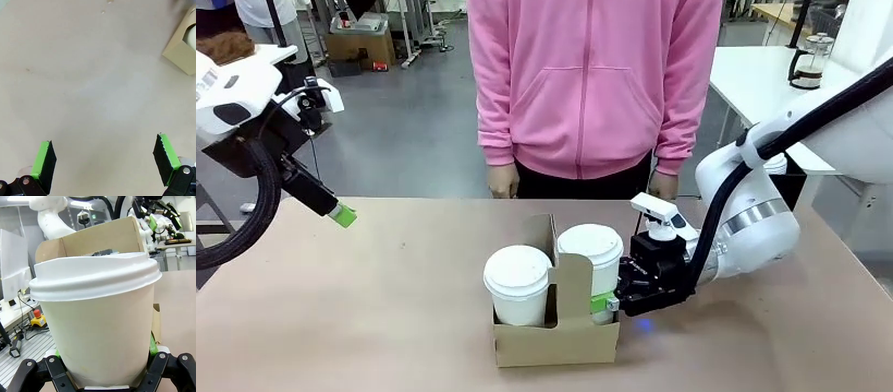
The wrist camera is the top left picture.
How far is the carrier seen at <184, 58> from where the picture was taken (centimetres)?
31.8
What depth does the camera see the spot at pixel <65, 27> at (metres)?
0.360
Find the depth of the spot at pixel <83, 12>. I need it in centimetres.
36.5
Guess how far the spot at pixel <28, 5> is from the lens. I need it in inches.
14.1
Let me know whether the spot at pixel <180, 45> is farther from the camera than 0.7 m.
no
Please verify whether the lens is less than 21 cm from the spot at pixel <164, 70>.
no
